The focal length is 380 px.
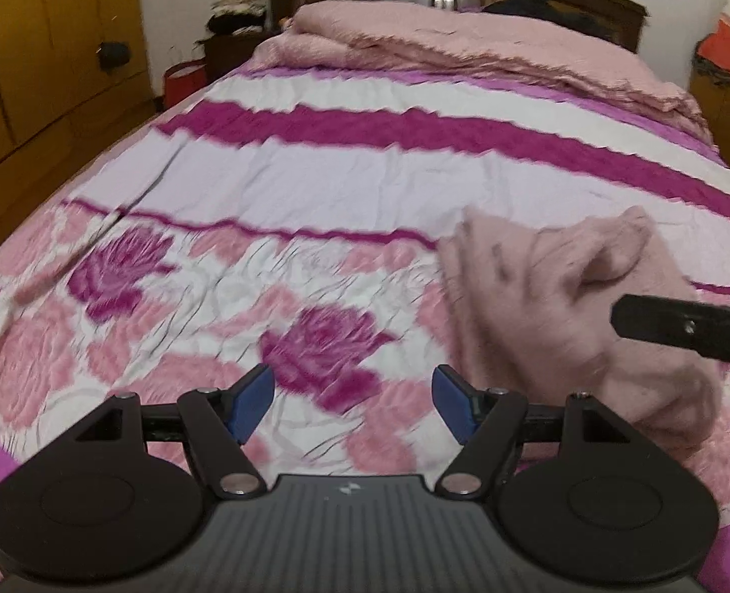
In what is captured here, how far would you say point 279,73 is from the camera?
0.874 meters

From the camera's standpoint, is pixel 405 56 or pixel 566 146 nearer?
pixel 566 146

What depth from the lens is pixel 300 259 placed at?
321 mm

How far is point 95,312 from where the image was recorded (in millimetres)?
264

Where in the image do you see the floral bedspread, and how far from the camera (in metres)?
(202, 291), 0.290 metres

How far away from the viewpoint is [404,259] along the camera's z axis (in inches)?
12.53

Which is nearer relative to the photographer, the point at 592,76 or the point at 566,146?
the point at 566,146

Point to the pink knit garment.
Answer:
[553,311]

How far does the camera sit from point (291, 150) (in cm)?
47.6

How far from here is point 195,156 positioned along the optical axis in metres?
0.467

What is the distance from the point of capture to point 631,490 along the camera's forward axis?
0.048 meters

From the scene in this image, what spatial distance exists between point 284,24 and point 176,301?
1.805 meters

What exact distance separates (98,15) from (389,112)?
2.083 metres

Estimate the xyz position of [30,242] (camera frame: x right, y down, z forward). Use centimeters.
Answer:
(-41.6, -6.3, 32.6)

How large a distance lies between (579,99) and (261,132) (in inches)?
35.83

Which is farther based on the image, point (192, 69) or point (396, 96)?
point (192, 69)

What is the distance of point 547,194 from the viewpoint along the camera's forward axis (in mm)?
417

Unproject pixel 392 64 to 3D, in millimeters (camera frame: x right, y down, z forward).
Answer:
(80, -639, 893)

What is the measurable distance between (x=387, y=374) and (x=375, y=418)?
3.3 centimetres
